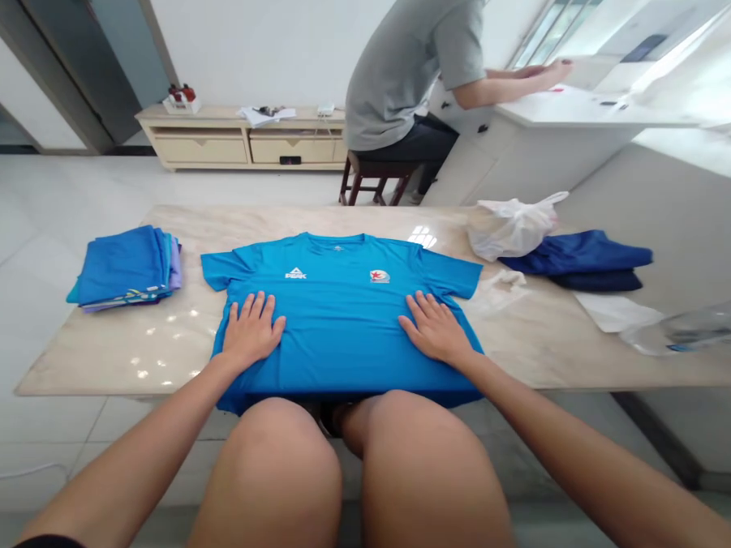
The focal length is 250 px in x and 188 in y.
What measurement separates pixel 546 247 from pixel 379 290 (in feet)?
1.478

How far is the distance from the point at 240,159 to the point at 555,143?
5.514ft

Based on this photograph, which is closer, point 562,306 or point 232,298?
point 232,298

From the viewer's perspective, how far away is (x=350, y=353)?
0.466 metres

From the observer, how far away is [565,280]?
2.453 ft

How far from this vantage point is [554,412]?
34.0cm

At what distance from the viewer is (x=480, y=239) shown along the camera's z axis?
2.384 ft

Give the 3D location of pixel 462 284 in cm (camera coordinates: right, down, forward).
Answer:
(21.2, 3.5, 65.9)

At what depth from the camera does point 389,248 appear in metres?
0.719

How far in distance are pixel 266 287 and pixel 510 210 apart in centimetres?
59.3

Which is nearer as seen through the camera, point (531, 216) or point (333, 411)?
point (333, 411)

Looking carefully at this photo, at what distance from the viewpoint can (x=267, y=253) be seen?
610 millimetres

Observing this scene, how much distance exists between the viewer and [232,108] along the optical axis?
145.7cm

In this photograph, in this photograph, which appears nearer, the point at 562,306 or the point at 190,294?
the point at 190,294

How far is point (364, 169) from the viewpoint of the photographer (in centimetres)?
117.0

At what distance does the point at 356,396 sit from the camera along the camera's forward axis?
41.9cm

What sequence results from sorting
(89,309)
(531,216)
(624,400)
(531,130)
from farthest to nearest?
(624,400), (531,130), (531,216), (89,309)

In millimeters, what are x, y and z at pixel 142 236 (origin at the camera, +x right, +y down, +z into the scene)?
(-499, -115, 469)

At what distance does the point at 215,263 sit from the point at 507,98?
113.3 cm

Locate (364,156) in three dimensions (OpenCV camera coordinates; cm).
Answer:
(-1.7, -64.9, 110.7)

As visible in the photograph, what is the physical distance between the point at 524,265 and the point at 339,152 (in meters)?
1.591

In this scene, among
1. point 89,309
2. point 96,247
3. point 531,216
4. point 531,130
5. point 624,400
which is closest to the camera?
point 89,309

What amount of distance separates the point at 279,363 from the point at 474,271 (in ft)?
1.765
